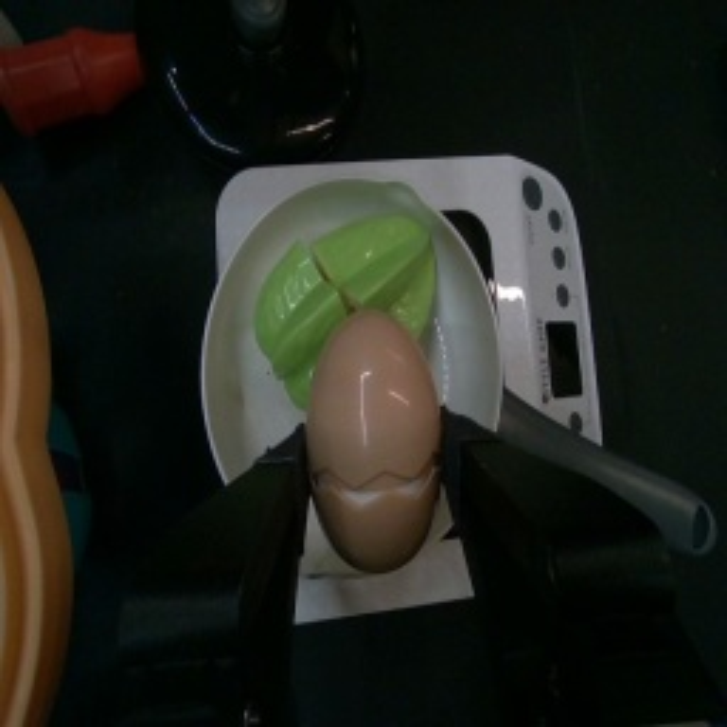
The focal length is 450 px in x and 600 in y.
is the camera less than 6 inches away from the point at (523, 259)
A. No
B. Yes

A

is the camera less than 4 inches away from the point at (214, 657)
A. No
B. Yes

B

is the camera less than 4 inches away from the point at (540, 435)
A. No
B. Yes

A

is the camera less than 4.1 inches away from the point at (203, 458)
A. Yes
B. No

B

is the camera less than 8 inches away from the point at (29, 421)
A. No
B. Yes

B

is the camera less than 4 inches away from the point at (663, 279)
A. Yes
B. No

B

